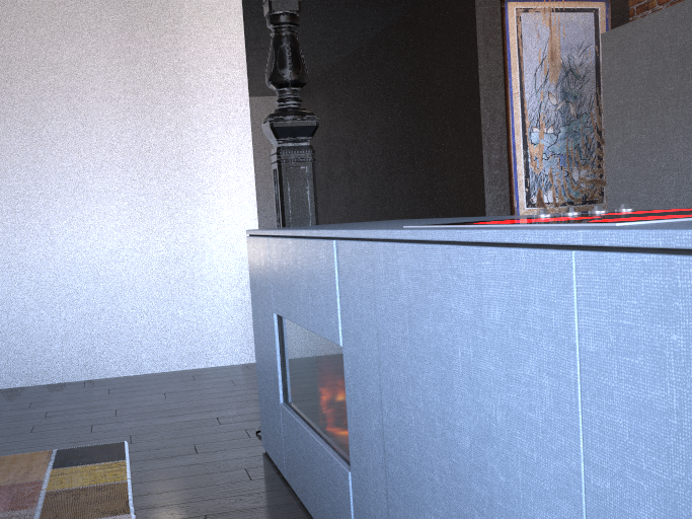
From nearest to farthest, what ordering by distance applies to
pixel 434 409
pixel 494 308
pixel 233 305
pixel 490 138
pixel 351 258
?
1. pixel 494 308
2. pixel 434 409
3. pixel 351 258
4. pixel 233 305
5. pixel 490 138

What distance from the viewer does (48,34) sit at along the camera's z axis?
5187 mm

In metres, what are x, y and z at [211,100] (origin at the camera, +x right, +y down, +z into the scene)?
(-0.81, -0.95, 5.43)

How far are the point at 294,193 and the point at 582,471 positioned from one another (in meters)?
2.69

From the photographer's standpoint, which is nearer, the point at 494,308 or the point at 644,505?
the point at 644,505

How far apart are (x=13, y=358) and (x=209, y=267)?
1241 millimetres

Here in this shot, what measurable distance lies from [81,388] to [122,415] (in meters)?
0.89

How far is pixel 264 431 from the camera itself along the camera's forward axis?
3313 millimetres

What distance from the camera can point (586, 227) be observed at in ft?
3.39

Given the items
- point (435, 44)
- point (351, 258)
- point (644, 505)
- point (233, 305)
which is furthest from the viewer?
point (435, 44)

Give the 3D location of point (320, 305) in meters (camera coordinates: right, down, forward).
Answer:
(-0.06, 0.12, 2.24)

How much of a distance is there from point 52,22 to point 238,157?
1.29 meters

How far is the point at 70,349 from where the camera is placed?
527 centimetres

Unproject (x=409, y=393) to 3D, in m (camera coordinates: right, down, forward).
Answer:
(0.11, 0.24, 1.59)

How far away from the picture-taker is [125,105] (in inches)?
209

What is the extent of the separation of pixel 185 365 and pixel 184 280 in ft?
1.70

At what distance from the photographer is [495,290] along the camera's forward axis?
1201 millimetres

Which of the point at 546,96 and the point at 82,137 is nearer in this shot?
the point at 82,137

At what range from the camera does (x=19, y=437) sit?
3900mm

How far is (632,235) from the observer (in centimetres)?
88

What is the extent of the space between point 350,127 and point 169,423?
5.47 meters

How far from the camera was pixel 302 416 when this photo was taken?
2.68m

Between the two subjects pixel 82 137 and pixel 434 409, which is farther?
pixel 82 137
